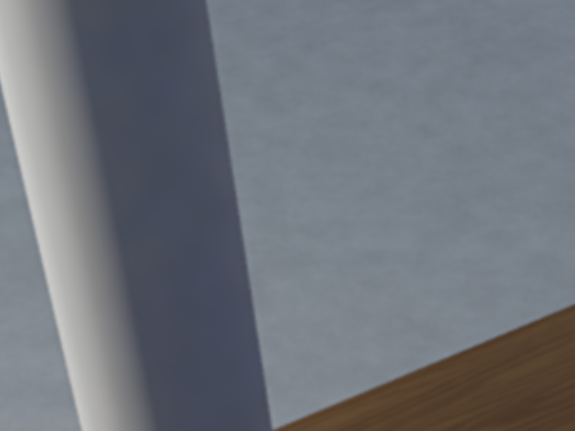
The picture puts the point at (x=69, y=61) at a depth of 53 cm.
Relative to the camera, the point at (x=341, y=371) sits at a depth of 247 cm.
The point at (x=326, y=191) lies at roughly 284 cm from the camera.
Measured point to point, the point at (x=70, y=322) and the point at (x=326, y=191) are 225 cm apart.
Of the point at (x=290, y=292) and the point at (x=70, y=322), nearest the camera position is the point at (x=70, y=322).
